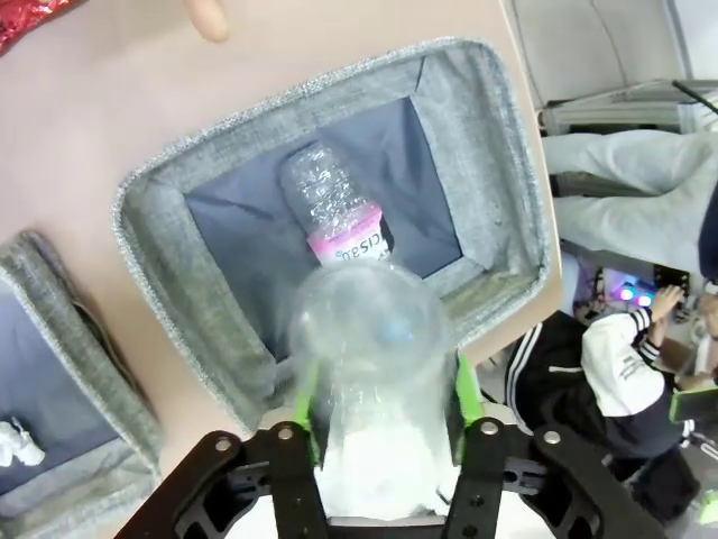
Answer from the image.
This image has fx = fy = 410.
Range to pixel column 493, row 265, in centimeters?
38.4 centimeters
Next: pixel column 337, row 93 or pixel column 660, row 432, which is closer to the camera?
Pixel column 337, row 93
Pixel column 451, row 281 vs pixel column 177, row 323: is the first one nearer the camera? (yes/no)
No
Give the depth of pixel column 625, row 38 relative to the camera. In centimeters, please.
153.9 centimeters
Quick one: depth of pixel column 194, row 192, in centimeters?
27.7 centimeters
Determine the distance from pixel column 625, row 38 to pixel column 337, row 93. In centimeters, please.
216.0 centimeters
